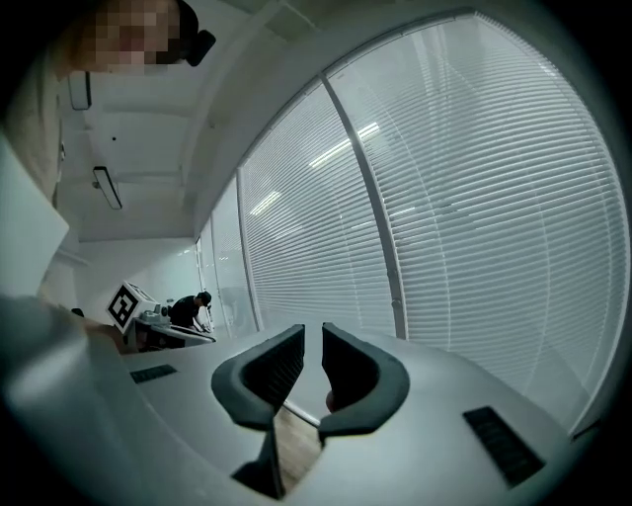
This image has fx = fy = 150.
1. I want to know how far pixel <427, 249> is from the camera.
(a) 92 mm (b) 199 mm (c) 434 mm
c
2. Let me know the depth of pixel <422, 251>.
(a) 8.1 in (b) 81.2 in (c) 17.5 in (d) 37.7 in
c
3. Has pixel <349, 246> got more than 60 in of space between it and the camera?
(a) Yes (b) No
b
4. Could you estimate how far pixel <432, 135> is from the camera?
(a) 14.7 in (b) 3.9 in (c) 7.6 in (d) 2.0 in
a
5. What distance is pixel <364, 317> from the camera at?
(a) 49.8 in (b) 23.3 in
b
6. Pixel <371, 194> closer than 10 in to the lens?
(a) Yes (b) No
b
